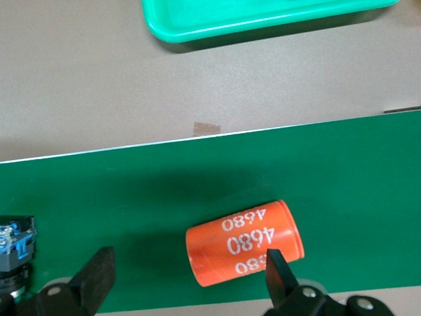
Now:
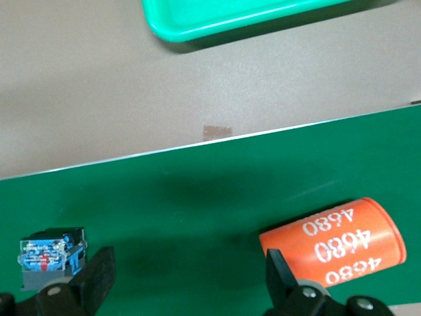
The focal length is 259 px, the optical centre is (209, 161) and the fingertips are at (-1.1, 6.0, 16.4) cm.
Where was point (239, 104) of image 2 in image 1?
[228, 104]
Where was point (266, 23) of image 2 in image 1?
[257, 30]
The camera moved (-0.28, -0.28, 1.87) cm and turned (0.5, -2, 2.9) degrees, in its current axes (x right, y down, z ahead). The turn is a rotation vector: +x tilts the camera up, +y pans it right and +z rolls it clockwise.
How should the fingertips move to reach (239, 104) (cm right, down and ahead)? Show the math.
Match in image 1: (228, 104)
Lens distortion: small
Corrected for the turn = (228, 104) rotated by (-0.5, 2, -2.9) degrees = (234, 105)
Shift in x = 234 - 239 = -5 px, too small to triangulate
Depth by eye ~ 25.7 cm
Right of the camera = (x - centre x) * depth / focal length = (239 - 209) * 25.7 / 259 = 3.0 cm
Down from the camera = (y - centre y) * depth / focal length = (104 - 161) * 25.7 / 259 = -5.7 cm
Offset = (right, down, depth) - fingertips = (3.0, -5.7, 25.7) - (-1.1, 6.0, 16.4) = (4.1, -11.7, 9.3) cm
Between the fingers? no
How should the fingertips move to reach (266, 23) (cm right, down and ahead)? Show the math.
Match in image 1: (257, 30)
Lens distortion: small
Corrected for the turn = (257, 30) rotated by (-0.5, 2, -2.9) degrees = (260, 29)
Shift in x = 260 - 266 = -6 px, too small to triangulate
Depth by eye ~ 24.6 cm
Right of the camera ~ 5.4 cm
Down from the camera ~ -13.3 cm
Offset = (right, down, depth) - fingertips = (5.4, -13.3, 24.6) - (-1.1, 6.0, 16.4) = (6.5, -19.3, 8.2) cm
Between the fingers? no
